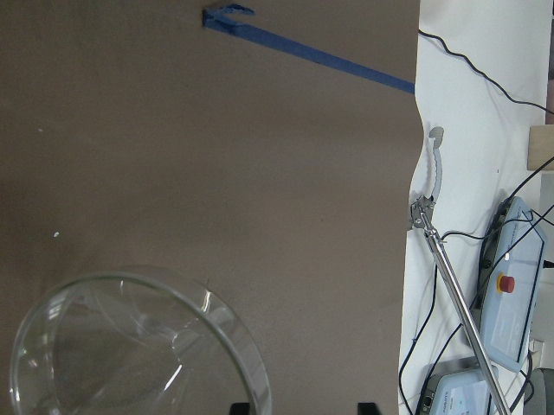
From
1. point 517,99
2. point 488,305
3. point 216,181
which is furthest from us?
point 517,99

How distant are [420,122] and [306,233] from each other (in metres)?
0.173

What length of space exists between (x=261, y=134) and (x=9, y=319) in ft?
0.569

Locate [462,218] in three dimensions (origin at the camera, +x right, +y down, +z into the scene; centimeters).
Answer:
(31.5, 1.4, 68.5)

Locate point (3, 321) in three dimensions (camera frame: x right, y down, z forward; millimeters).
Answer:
(-125, 51, 182)

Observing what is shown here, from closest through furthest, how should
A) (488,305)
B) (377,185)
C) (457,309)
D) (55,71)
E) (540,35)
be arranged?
(55,71) < (377,185) < (457,309) < (488,305) < (540,35)

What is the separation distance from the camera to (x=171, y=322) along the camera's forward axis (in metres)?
0.219

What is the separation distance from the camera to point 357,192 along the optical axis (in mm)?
335

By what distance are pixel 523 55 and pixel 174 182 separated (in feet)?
2.801

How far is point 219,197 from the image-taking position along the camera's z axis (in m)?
0.251

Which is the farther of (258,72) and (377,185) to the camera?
(377,185)

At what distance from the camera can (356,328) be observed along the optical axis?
34.5 cm

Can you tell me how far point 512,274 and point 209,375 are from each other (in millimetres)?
715

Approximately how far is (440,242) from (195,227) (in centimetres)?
44.3

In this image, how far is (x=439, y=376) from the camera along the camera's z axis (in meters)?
0.633

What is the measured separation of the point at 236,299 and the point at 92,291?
0.303 feet

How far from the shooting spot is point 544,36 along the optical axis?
0.877m

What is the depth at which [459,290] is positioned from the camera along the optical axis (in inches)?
23.89

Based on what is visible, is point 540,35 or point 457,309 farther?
point 540,35

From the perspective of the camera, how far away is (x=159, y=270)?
226 mm

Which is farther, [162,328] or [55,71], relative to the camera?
[162,328]

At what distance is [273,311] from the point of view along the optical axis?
0.285 meters

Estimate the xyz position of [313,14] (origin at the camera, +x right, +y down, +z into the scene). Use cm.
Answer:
(2.6, -14.2, 29.1)
